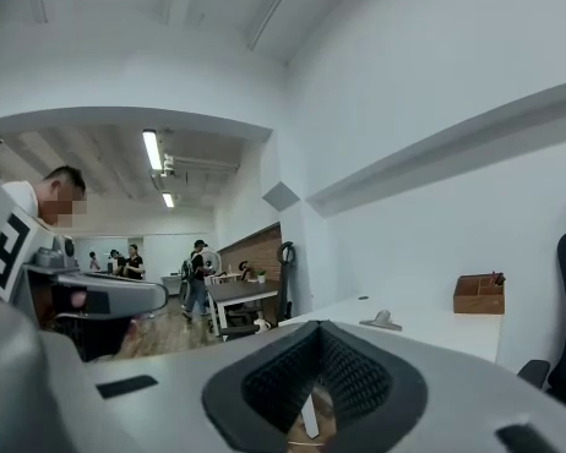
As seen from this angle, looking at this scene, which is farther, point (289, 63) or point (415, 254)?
point (289, 63)

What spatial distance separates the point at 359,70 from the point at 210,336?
3.43 meters

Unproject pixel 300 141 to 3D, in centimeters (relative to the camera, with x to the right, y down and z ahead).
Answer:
(13.2, -71.3, 147.3)

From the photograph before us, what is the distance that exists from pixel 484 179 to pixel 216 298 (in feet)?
6.94

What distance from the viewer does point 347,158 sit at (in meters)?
1.02

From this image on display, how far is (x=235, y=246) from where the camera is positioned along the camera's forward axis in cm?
386.1

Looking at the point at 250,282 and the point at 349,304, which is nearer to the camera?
the point at 349,304

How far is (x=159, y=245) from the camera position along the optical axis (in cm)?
527.2

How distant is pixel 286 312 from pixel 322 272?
1.400 feet

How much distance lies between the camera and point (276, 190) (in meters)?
1.53

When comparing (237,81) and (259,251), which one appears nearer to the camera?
(237,81)

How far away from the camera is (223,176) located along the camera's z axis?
4.35 metres

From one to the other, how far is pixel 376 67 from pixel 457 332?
1.32 m

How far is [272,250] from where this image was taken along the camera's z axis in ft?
7.50

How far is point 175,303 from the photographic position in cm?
493.6

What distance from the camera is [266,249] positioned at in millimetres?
2450

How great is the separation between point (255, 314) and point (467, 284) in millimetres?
2655

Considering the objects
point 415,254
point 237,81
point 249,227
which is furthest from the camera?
point 249,227

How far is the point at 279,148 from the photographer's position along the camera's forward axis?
1465mm

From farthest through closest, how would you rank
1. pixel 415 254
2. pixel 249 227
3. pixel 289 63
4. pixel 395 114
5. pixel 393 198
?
pixel 249 227 > pixel 289 63 > pixel 393 198 > pixel 415 254 > pixel 395 114

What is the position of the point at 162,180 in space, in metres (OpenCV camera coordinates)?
(-2.826, -1.057, 4.026)

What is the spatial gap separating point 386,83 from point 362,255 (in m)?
1.03

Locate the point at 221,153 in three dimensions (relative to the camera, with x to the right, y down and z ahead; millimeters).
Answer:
(-1243, -1424, 3542)
